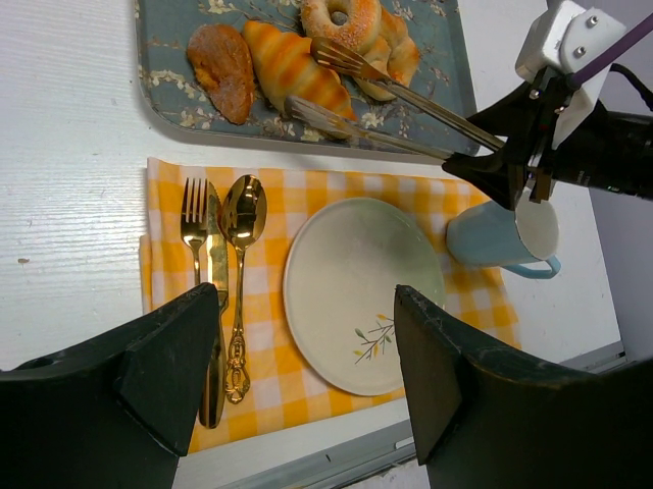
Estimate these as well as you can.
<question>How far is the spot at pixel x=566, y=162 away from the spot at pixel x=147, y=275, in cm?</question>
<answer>34.6 centimetres</answer>
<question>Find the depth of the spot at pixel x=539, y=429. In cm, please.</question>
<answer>5.4 centimetres</answer>
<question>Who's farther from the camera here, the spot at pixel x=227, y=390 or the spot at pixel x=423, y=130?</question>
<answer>the spot at pixel x=423, y=130</answer>
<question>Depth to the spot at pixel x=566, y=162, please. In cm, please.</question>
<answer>30.3 centimetres</answer>
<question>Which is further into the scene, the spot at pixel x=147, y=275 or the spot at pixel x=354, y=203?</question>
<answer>the spot at pixel x=354, y=203</answer>
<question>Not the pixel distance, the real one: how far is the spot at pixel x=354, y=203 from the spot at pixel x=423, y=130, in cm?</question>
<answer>17.0 centimetres</answer>
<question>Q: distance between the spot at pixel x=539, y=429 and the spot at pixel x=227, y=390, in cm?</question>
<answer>33.2 centimetres</answer>
